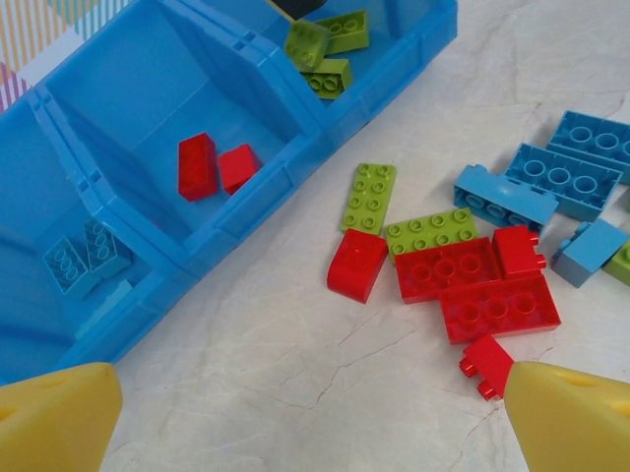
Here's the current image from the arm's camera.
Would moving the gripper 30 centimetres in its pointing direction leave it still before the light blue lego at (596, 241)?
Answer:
No
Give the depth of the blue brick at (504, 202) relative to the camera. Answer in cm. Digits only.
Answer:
25
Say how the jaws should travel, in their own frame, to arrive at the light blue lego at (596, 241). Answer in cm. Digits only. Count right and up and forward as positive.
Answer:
17, -3, 13
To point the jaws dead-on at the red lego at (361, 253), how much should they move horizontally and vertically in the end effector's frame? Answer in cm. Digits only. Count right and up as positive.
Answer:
4, -6
